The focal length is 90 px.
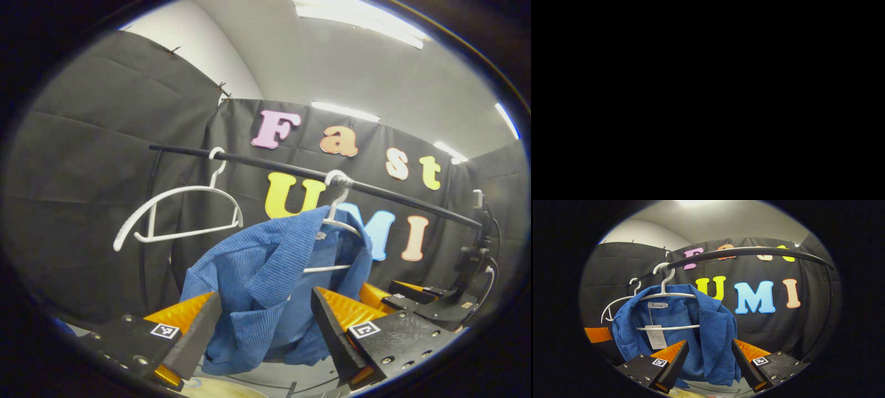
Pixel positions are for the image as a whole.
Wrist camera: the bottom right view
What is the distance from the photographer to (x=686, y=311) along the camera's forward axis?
0.231m

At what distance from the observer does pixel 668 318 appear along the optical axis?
0.214 m

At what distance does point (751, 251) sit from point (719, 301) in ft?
0.536

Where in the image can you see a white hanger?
(665,294)

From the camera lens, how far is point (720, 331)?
0.207 meters

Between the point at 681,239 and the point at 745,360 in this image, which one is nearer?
the point at 745,360

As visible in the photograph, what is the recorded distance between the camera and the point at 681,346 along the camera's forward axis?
0.120 m

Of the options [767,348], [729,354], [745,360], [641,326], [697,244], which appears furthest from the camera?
[697,244]

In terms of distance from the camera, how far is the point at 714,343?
0.656 ft

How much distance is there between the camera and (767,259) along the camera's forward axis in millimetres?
677

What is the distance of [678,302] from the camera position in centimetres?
22.2

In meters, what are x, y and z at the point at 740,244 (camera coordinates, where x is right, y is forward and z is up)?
(0.360, 0.784, 0.761)

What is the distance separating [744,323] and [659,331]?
695mm

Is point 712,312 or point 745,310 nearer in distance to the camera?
point 712,312

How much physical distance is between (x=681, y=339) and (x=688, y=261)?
227mm

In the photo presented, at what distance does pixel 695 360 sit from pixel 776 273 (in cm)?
97.6

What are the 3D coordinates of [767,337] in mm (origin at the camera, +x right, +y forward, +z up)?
(536, 626, -385)

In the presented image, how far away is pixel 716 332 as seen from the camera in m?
0.203
